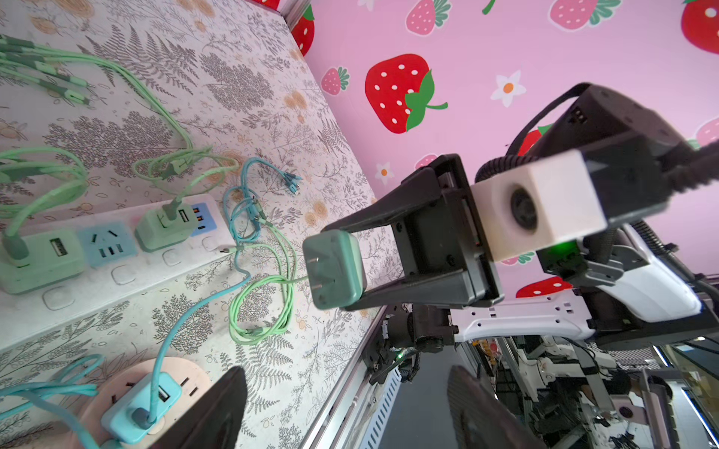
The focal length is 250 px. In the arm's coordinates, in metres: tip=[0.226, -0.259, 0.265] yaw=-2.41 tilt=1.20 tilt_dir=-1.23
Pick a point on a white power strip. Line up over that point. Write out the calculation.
White power strip: at (124, 274)
Spot straight below the gripper: (184, 399)
Gap right in the image ≈ -0.070 m
Gap up in the image ≈ 0.093 m
Image right, in the arm's axes = (cos(yaw), sin(yaw)) = (cos(-2.41), sin(-2.41)) = (-0.744, -0.668)
Image up, in the arm's axes = (-sin(yaw), cos(yaw)) = (0.668, -0.744)
Move = gap right × image right + gap up × image up = -0.070 × (-0.744, -0.668) + 0.093 × (0.668, -0.744) = (0.114, -0.022) m
Goal = tip + move = (0.226, -0.259) + (0.114, -0.022) = (0.340, -0.281) m
Distance to move = √(0.114² + (-0.022)²) = 0.116 m
Lined up to begin with (within 0.02 m)? 0.116 ≥ 0.02, so no
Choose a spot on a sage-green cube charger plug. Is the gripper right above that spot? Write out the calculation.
Sage-green cube charger plug: at (334, 272)
Spot straight below the gripper: (184, 399)
Gap right in the image ≈ 0.011 m
Gap up in the image ≈ 0.052 m
Image right, in the arm's axes = (cos(yaw), sin(yaw)) = (cos(-2.41), sin(-2.41)) = (-0.744, -0.668)
Image up, in the arm's axes = (-sin(yaw), cos(yaw)) = (0.668, -0.744)
Move = gap right × image right + gap up × image up = 0.011 × (-0.744, -0.668) + 0.052 × (0.668, -0.744) = (0.027, -0.046) m
Goal = tip + move = (0.226, -0.259) + (0.027, -0.046) = (0.253, -0.305) m
Distance to move = √(0.027² + (-0.046)²) = 0.053 m
Lined up (within 0.02 m)? 0.053 ≥ 0.02, so no
